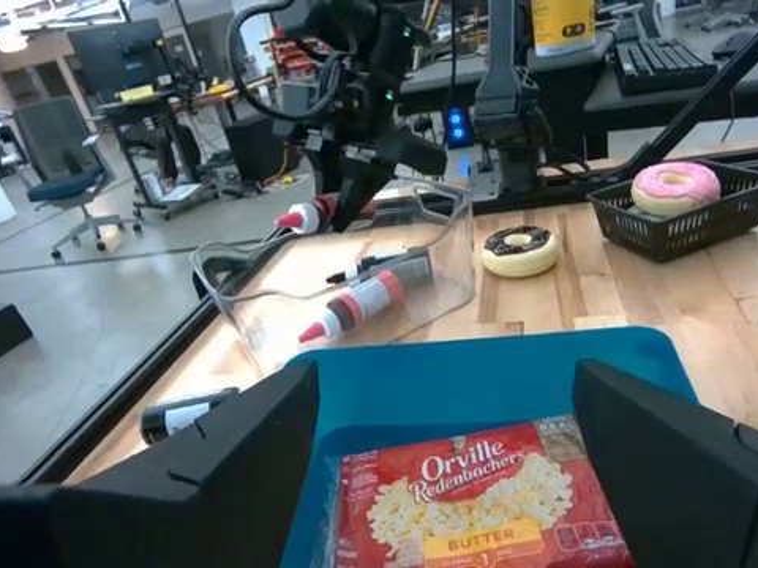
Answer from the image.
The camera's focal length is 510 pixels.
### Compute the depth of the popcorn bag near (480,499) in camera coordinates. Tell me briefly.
Close to 29.0 centimeters.

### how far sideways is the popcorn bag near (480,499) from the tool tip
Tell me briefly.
3.4 centimeters right to line up with the popcorn bag near (480,499).

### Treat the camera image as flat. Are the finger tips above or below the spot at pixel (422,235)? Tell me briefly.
The finger tips appear below the spot at pixel (422,235) in the camera image.

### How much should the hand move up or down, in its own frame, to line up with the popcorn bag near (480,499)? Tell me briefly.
Just 15.6 centimeters down.

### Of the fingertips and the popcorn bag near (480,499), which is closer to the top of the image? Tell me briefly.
The fingertips are nearer the top of the image than the popcorn bag near (480,499).

